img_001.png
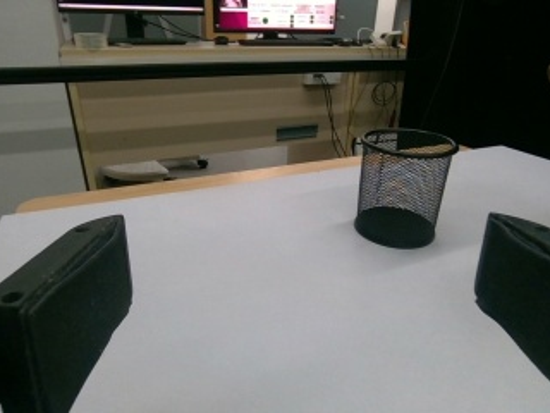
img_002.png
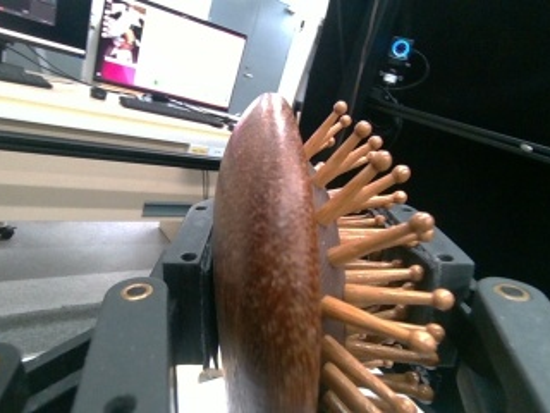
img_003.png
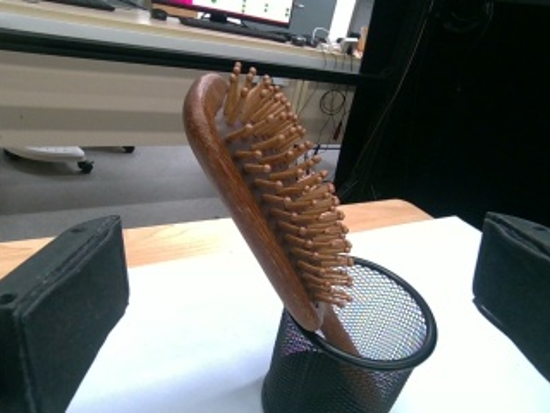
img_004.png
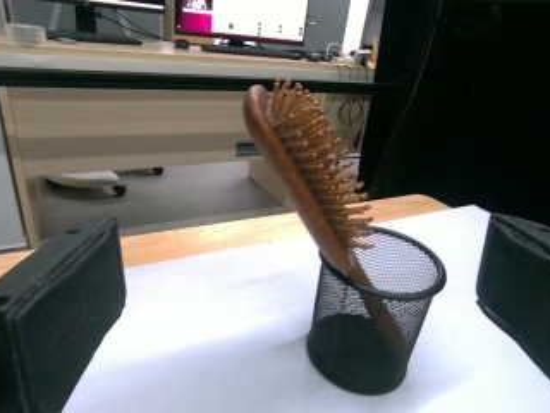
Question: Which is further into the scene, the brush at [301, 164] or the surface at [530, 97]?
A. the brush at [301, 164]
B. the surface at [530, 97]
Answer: B

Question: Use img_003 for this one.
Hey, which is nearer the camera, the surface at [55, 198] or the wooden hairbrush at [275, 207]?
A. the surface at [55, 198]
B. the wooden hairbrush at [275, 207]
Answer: B

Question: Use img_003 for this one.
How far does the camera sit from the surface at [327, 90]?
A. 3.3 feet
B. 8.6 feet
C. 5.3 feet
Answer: C

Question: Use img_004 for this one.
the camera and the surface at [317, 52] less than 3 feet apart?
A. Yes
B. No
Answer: B

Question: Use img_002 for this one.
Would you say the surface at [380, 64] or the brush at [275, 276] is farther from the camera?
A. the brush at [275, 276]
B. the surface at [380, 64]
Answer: B

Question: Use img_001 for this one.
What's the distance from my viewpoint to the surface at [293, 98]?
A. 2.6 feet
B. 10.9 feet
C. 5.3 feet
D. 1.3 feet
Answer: C

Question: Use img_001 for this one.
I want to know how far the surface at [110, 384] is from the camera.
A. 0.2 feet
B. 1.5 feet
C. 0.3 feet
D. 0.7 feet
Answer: D

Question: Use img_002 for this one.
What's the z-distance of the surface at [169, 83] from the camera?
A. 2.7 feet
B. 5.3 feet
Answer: B

